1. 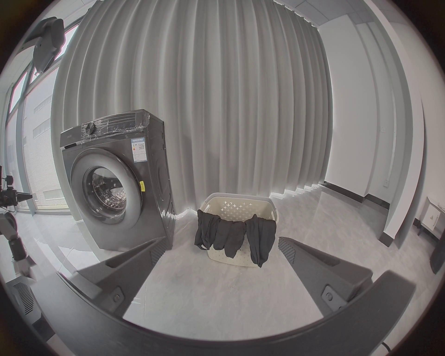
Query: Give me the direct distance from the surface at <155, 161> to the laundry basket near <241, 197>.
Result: The distance is about 543 mm.
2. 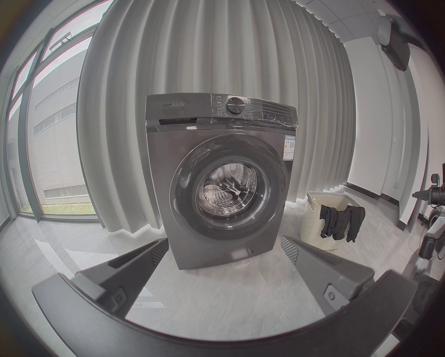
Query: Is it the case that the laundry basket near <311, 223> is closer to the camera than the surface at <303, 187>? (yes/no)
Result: yes
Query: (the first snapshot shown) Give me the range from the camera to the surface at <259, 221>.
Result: It's 471 mm away.
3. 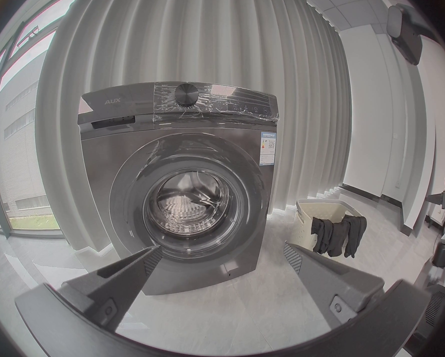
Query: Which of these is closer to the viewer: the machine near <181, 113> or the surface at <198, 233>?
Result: The machine near <181, 113>, it seems.
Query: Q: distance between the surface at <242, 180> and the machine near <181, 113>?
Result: Roughly 244 mm.
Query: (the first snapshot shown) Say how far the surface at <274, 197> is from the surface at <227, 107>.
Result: Roughly 1137 mm.
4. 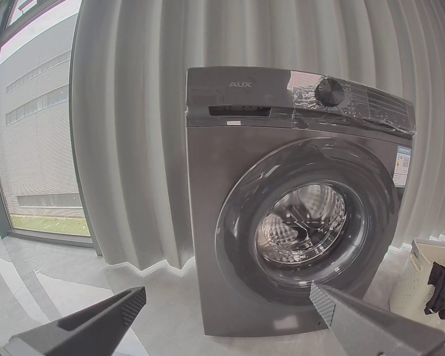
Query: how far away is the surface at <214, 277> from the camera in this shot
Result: The surface at <214, 277> sits about 426 mm away.
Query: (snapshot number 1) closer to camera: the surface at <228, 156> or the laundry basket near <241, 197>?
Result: It's the laundry basket near <241, 197>.
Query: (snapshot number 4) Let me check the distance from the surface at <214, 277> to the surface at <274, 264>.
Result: They're about 182 mm apart.
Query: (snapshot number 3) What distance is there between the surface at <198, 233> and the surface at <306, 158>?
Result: approx 1300 mm
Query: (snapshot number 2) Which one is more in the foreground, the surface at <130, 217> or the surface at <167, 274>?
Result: Looks like the surface at <167, 274>.
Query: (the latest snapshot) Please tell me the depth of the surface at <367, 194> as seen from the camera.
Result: Its depth is about 339 mm.
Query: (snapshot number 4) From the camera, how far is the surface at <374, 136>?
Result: Approximately 330 mm.
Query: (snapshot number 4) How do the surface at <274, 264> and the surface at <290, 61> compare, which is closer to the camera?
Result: The surface at <274, 264> is the nearer one.
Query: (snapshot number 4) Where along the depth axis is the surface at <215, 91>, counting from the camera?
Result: Depth: 331 mm.
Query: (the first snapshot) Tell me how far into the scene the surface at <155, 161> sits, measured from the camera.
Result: About 611 mm.
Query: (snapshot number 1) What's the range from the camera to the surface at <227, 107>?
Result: I'd estimate 972 mm.
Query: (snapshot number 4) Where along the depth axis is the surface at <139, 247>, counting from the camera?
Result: Roughly 833 mm from the viewpoint.
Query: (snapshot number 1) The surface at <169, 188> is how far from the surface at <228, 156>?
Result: It's about 589 mm.
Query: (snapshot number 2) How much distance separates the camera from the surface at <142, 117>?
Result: 619 mm or so.
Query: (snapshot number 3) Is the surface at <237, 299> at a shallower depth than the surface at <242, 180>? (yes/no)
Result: no
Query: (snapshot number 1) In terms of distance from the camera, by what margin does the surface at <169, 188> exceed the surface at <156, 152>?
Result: Something like 300 mm.
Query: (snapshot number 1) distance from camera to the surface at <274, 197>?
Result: I'd say 1419 mm.
